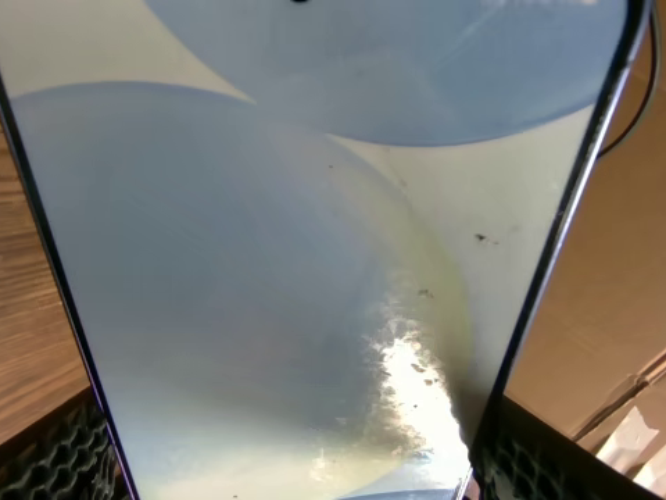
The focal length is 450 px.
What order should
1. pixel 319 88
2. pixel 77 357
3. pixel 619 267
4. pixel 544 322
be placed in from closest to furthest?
pixel 319 88 < pixel 77 357 < pixel 619 267 < pixel 544 322

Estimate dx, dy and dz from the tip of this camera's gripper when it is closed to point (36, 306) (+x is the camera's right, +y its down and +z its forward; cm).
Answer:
(-11.9, -1.0, 8.8)

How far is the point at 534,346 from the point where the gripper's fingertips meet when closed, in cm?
86.7

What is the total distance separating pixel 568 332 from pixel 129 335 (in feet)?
2.92

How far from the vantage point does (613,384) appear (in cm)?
81.3

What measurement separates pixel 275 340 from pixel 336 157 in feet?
0.11

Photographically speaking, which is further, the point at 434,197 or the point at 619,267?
the point at 619,267

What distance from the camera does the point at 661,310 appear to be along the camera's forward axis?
758 millimetres

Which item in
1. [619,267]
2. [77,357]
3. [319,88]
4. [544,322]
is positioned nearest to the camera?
[319,88]

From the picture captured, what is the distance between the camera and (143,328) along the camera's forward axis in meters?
0.07

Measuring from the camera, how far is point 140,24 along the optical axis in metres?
0.05

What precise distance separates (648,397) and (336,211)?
93.7 centimetres

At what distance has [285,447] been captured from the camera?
91 millimetres

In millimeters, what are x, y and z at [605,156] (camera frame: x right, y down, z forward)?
(436, -150, 750)

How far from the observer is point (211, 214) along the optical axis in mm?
66

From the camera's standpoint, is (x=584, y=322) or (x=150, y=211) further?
(x=584, y=322)

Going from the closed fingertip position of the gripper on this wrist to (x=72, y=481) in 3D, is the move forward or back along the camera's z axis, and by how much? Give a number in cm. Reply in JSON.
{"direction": "back", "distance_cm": 2.1}

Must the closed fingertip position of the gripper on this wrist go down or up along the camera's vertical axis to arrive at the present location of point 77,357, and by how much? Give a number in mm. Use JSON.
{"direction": "down", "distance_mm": 23}

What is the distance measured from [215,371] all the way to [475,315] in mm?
46

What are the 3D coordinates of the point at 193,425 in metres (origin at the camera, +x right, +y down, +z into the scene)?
(-0.027, 0.035, 0.087)

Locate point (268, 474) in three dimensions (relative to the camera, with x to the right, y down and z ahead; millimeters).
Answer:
(-14, 48, 96)

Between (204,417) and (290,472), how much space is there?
24 mm

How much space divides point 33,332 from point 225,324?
0.543 ft

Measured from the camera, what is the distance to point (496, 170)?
2.55 inches

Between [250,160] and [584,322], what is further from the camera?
[584,322]

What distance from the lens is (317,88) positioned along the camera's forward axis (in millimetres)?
58

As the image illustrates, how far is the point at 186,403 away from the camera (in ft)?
0.28
